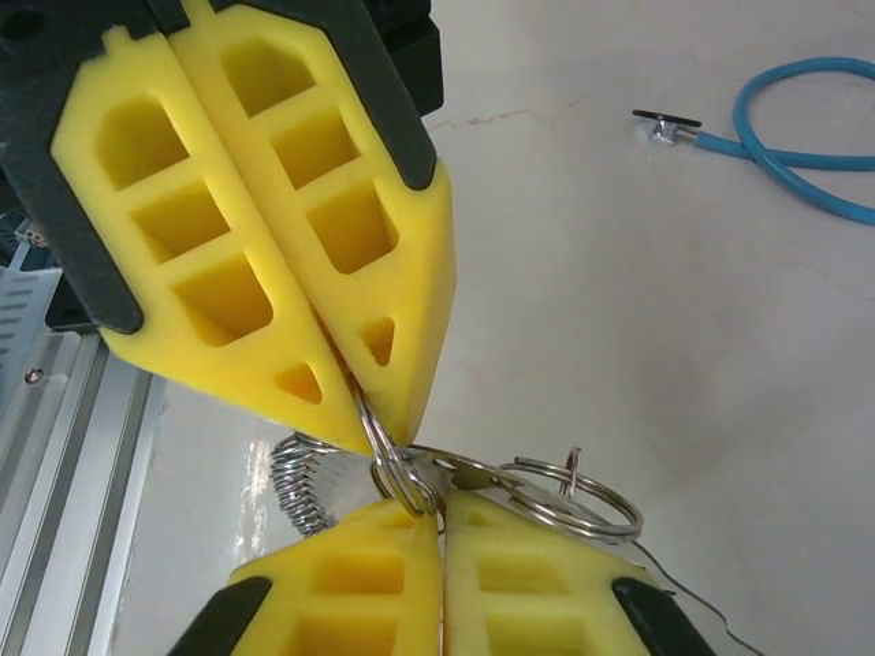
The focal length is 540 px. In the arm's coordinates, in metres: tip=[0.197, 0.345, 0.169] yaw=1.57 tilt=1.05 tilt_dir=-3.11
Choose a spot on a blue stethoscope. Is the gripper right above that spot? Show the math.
Blue stethoscope: pixel (666, 129)
Where the gripper would land: (442, 520)
Gap right in the picture: about 0.146 m
Gap up in the picture: about 0.289 m
Picture right, in the arm's axes = (cos(yaw), sin(yaw)) = (cos(1.57), sin(1.57)) = (0.001, 1.000)
Picture up, in the arm's axes = (-sin(yaw), cos(yaw)) = (-1.000, 0.001)
Move = gap right * picture right + gap up * picture up = 0.146 * (0.001, 1.000) + 0.289 * (-1.000, 0.001) = (-0.289, 0.146) m
Goal = tip + move = (0.197, 0.345) + (-0.289, 0.146) = (-0.092, 0.491) m
Length of the move = sqrt((-0.289)^2 + 0.146^2) = 0.324 m
Lined up (within 0.02 m)? 0.324 >= 0.02, so no
